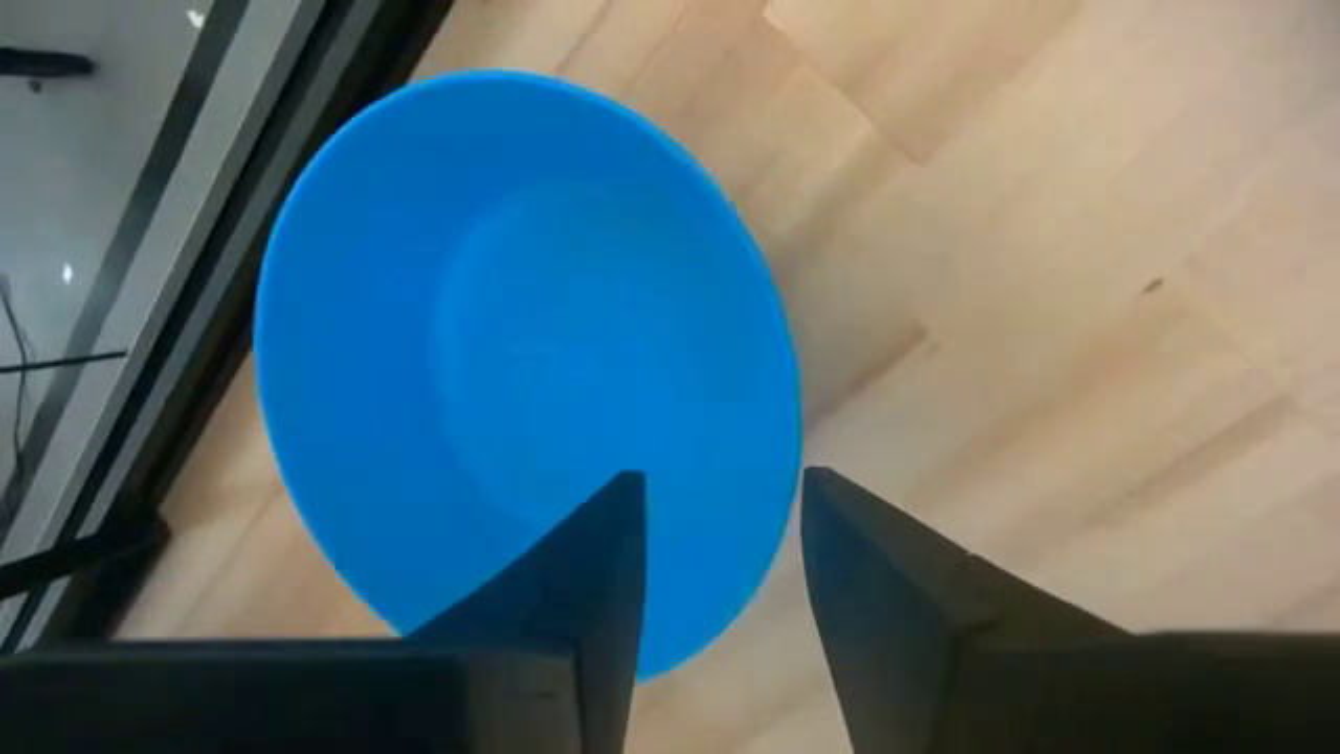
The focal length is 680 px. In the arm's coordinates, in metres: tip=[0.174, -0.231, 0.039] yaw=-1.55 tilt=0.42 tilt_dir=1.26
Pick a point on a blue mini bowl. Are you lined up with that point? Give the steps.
Blue mini bowl: pixel (524, 359)
Going straight down, the gripper lands at: (773, 446)
Error right in the picture: about -0.064 m
Error up in the picture: about 0.011 m
Picture right, in the arm's axes = (cos(yaw), sin(yaw)) = (cos(-1.55), sin(-1.55)) = (0.021, -1.000)
Picture up, in the arm's axes = (-sin(yaw), cos(yaw)) = (1.000, 0.021)
Move = error right * picture right + error up * picture up = -0.064 * (0.021, -1.000) + 0.011 * (1.000, 0.021) = (0.010, 0.064) m
Goal = tip + move = (0.174, -0.231) + (0.010, 0.064) = (0.184, -0.167) m
Length of the move = sqrt(0.010^2 + 0.064^2) = 0.065 m
Lined up (within 0.02 m)? 0.065 >= 0.02, so no
